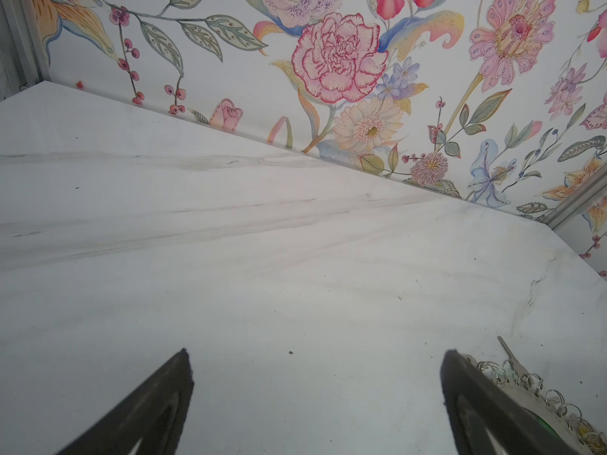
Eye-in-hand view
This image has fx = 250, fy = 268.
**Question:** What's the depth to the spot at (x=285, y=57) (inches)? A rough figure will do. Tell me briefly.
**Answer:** Somewhere near 16 in.

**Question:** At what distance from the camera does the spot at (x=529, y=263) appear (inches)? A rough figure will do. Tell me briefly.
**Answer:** That's 19 in.

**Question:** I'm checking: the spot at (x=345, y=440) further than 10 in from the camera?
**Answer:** No

